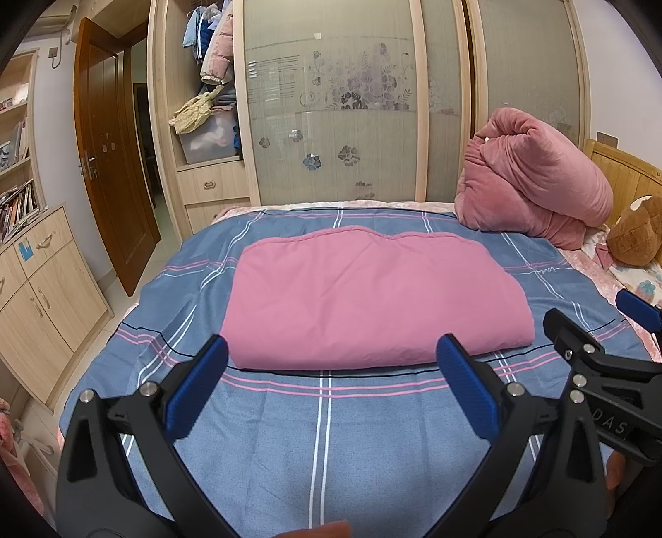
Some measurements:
Q: For this image, determine the depth of the surface at (x=232, y=130). A rough figure will do. Reply in plain English.
A: That's 102 centimeters.
Q: What's the camera depth reading for the surface at (x=344, y=318)? A rough figure will do. Reply in plain English.
A: Around 37 centimeters.
Q: I want to know how far the surface at (x=249, y=277) is from the surface at (x=228, y=125). A rough figure will do. Reply in plain English.
A: Just about 95 centimeters.
Q: Does the surface at (x=241, y=150) or the surface at (x=249, y=277) sit farther from the camera? Reply in plain English.
A: Probably the surface at (x=241, y=150).
Q: Depth of the surface at (x=228, y=125) from the viewer? A rough figure will do. Reply in plain English.
A: The camera is 101 centimeters from the surface at (x=228, y=125).
Q: How far is the surface at (x=232, y=130) located from the surface at (x=229, y=83)? A rough figure will do. Reply in plain English.
A: Best guess: 25 centimeters.
Q: At what distance from the camera does the surface at (x=229, y=83) appear? A rough figure will do. Reply in plain English.
A: Somewhere near 91 centimeters.
Q: Checking: how far is the surface at (x=373, y=147) from my camera right now? A rough figure will do. Reply in plain English.
A: 100 centimeters from the camera.
